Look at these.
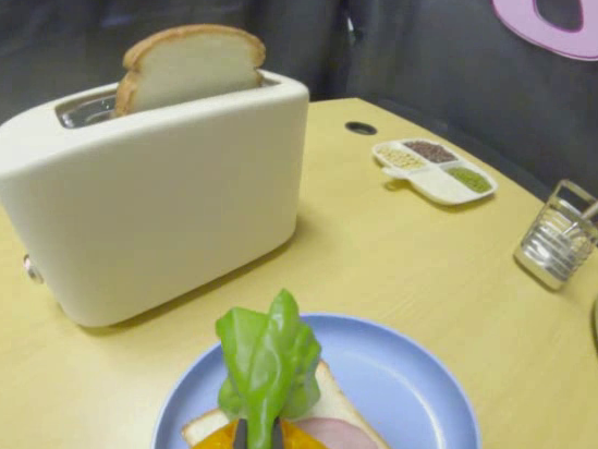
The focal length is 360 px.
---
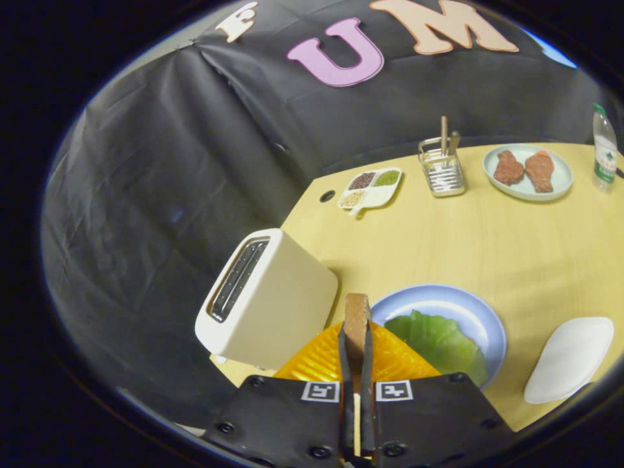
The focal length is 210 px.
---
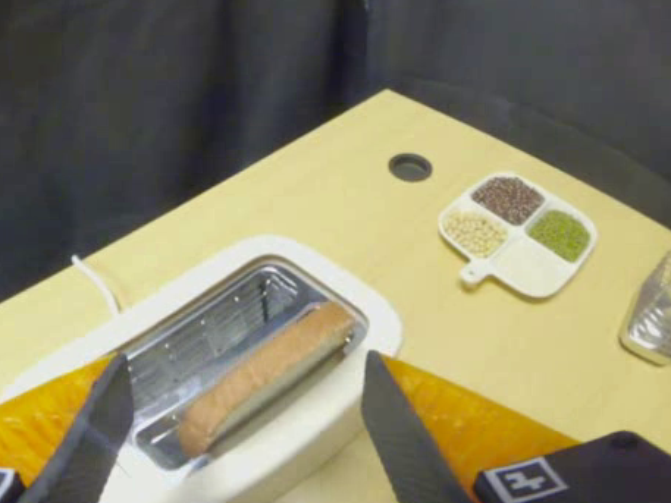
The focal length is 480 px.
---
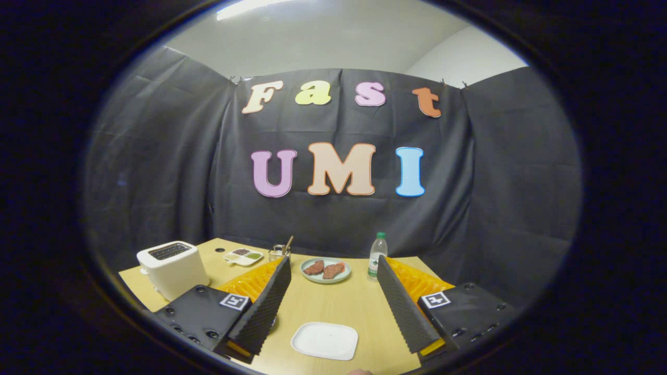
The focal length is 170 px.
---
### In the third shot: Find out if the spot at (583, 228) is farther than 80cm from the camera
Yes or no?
No.

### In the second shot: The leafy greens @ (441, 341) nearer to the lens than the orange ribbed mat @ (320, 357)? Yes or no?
No.

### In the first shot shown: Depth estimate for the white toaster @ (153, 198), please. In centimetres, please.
19.5

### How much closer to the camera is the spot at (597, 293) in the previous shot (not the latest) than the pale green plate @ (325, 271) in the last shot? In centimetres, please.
15.4

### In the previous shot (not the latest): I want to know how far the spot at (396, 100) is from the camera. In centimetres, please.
72.8

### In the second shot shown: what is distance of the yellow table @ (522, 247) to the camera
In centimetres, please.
20.0

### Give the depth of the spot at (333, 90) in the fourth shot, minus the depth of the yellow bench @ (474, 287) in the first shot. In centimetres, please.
63.1

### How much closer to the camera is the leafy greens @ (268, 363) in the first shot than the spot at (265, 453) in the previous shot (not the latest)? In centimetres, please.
6.5

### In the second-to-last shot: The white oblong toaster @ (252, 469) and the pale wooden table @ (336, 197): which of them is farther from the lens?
pale wooden table

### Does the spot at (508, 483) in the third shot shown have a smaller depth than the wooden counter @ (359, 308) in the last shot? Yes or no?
Yes.

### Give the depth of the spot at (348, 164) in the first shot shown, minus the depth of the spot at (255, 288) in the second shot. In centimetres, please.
24.1

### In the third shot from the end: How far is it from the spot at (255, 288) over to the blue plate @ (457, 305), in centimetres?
25.5

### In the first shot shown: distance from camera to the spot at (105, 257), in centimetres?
19.5

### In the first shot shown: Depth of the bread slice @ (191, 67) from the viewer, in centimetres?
18.5

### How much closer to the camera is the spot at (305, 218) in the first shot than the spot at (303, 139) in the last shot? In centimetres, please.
58.7

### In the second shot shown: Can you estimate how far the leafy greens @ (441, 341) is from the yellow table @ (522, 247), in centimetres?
20.9

